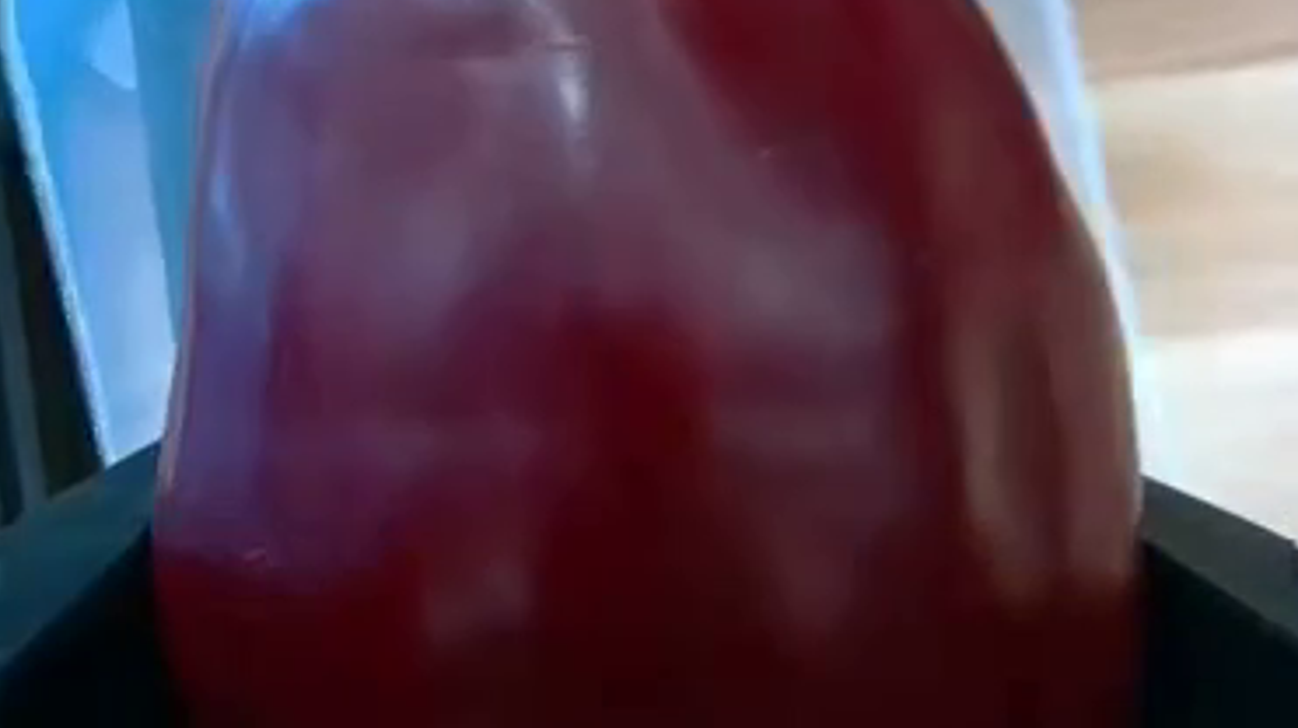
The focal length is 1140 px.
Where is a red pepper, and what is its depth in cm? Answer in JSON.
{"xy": [649, 505], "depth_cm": 6.6}
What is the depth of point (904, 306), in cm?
6.7
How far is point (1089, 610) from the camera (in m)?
0.069
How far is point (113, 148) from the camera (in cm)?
23.1
